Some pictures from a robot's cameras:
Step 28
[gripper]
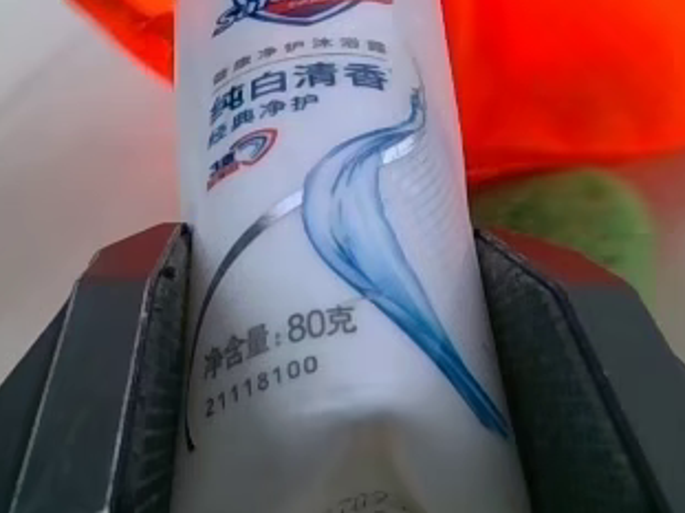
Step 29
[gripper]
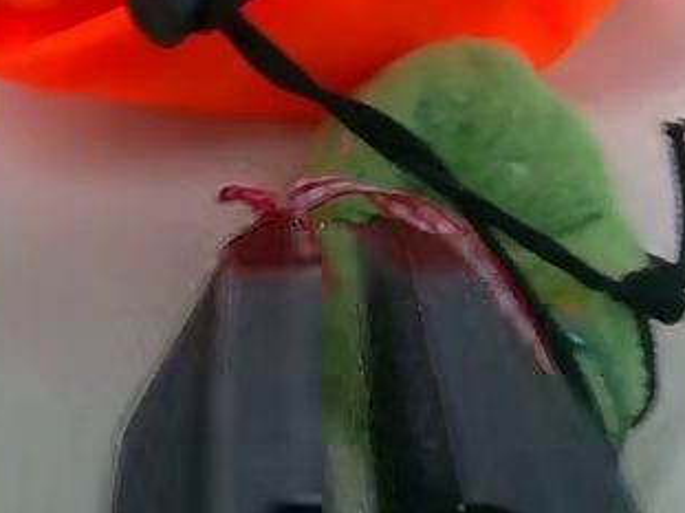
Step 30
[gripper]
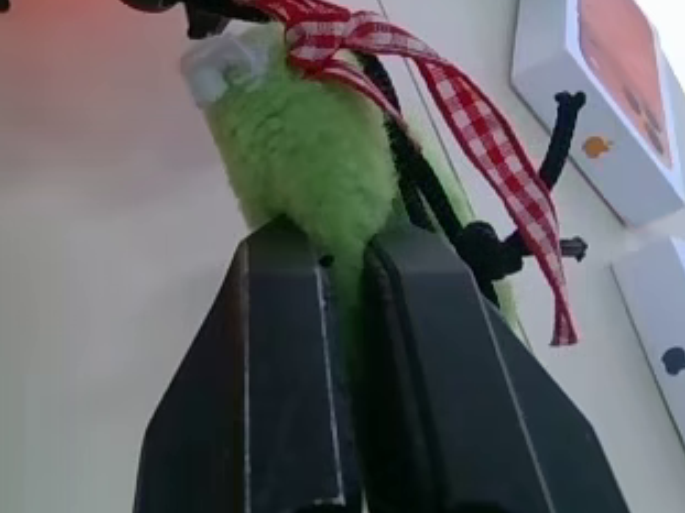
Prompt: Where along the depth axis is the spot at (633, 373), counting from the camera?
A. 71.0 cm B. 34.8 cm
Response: B

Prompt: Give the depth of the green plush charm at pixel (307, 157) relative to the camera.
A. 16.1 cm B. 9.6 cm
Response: B

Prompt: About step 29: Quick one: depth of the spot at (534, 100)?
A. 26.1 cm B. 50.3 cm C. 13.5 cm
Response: C

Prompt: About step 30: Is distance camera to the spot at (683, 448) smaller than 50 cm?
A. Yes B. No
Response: A

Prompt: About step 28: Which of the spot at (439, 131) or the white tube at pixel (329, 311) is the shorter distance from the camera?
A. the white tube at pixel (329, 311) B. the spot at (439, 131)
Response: A

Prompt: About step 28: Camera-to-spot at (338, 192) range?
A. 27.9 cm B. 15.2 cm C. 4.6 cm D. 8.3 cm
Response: D

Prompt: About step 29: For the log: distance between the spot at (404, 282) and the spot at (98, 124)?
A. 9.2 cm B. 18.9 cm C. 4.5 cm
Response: A

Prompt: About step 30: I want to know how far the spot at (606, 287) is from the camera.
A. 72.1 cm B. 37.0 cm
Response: B

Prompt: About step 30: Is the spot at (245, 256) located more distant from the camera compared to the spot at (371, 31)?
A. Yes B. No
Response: B

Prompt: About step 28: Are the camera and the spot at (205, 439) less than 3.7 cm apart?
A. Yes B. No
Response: B

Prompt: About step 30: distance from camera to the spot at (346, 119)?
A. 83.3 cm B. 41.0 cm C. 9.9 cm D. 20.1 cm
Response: C

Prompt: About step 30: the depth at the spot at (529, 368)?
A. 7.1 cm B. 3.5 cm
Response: A

